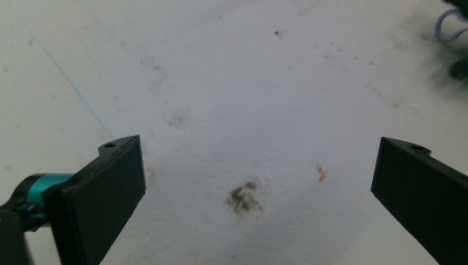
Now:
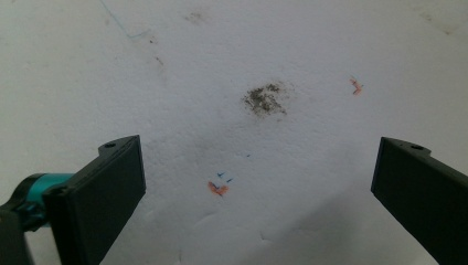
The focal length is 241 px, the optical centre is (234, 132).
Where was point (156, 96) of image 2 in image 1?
[151, 205]
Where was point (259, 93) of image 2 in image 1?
[239, 188]
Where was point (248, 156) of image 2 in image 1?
[235, 252]
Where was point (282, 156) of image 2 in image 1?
[263, 248]
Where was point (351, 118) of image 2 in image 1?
[319, 202]
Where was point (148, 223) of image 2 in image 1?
out of view
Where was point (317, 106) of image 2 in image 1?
[289, 194]
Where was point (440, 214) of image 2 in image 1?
on the gripper
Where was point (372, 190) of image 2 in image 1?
on the gripper
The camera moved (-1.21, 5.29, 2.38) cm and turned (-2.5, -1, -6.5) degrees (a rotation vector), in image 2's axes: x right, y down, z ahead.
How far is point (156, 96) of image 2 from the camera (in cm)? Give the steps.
Match in image 1: (151, 205)
Lens distortion: small
With the camera's turn undone = (151, 205) rotated by (2.5, 1, 6.5) degrees = (150, 184)
Shift in y = 184 - 96 = 88 px
Pixels from centre = 184 - 132 = 52 px
Depth = (focal length * move down - pixels from centre * move ahead) / shift = (241 * 5.29 - 52 * 2.38) / 88 = (1274.89 - 123.76) / 88 = 1151.13 / 88 = 13.1 cm
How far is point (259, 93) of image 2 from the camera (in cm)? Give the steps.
Match in image 1: (239, 188)
Lens distortion: small
With the camera's turn undone = (239, 188) rotated by (2.5, 1, 6.5) degrees = (237, 177)
Shift in y = 177 - 93 = 84 px
Pixels from centre = 177 - 132 = 45 px
Depth = (focal length * move down - pixels from centre * move ahead) / shift = (241 * 5.29 - 45 * 2.38) / 84 = (1274.89 - 107.1) / 84 = 1167.79 / 84 = 13.9 cm
